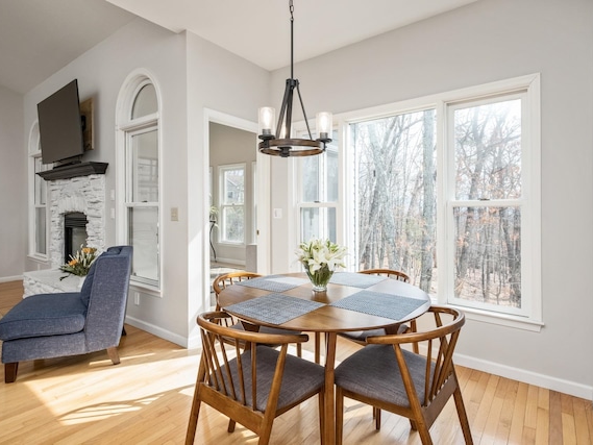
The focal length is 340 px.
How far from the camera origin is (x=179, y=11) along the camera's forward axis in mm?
2845

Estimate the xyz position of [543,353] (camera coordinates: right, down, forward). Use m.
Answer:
(1.72, 0.91, 2.35)

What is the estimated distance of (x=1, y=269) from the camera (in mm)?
6051

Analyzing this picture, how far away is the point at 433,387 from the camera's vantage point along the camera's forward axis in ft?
4.58

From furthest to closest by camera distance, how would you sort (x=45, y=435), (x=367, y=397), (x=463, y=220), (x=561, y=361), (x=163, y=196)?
(x=163, y=196) → (x=463, y=220) → (x=561, y=361) → (x=45, y=435) → (x=367, y=397)

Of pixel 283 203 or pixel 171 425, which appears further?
pixel 283 203

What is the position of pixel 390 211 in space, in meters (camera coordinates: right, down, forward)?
(0.88, -0.11, 3.20)

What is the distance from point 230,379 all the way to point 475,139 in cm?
250

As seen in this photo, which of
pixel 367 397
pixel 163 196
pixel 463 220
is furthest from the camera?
pixel 163 196

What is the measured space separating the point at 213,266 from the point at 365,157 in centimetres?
452

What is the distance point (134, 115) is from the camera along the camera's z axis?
3.90m

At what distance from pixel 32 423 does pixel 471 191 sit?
335 cm

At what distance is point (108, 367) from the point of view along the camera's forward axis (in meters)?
2.78

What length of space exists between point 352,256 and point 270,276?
46.2 inches

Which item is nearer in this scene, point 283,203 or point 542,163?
point 542,163

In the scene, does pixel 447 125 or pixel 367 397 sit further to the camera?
pixel 447 125

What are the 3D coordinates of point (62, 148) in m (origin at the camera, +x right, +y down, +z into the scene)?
(-3.15, -1.00, 4.68)

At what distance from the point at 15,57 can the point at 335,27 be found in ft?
16.2

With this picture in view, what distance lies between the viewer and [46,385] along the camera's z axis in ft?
8.19

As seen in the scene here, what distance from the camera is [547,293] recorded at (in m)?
2.34

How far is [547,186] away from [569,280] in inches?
25.6

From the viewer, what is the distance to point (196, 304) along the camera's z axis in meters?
3.24

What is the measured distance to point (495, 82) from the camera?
2496mm
